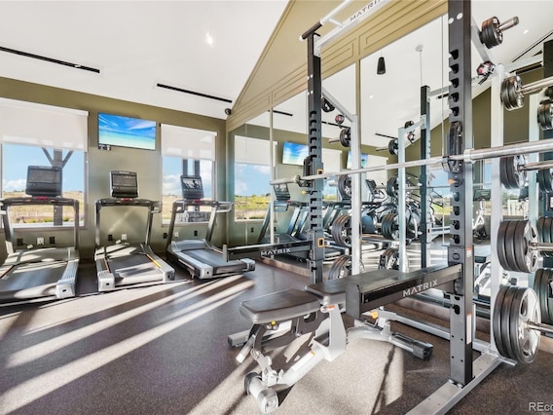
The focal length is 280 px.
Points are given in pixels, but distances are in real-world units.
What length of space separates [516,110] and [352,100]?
1.75 meters

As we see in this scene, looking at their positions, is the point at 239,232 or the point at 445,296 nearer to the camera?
the point at 445,296

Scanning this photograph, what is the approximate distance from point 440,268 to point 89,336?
9.00ft

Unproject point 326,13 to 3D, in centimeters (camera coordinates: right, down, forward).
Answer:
(72, -280, 407)

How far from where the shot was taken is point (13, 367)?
1.97 meters

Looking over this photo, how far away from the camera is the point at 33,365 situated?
6.54 ft

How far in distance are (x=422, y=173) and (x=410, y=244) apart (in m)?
0.93

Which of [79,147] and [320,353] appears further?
[79,147]

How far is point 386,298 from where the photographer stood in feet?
4.30

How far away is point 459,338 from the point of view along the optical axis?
1.55 metres

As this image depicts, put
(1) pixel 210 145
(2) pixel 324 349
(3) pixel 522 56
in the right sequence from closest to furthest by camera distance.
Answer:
1. (2) pixel 324 349
2. (3) pixel 522 56
3. (1) pixel 210 145

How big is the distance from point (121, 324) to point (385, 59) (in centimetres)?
405

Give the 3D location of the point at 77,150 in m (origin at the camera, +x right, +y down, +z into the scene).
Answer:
(-3.80, -1.09, 5.46)

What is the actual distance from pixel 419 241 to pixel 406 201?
0.50m

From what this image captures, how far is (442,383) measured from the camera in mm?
1755

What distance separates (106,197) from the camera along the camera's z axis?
574 cm

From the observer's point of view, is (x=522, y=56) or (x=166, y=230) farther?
(x=166, y=230)

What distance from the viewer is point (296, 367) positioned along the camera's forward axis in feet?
5.09

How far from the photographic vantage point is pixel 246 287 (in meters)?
3.81

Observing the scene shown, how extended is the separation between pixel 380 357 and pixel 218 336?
131 centimetres

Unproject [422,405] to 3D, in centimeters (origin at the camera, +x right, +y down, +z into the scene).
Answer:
(75, 102, 145)

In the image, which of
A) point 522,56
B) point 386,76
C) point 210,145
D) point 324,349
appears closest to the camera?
point 324,349

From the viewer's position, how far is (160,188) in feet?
20.6
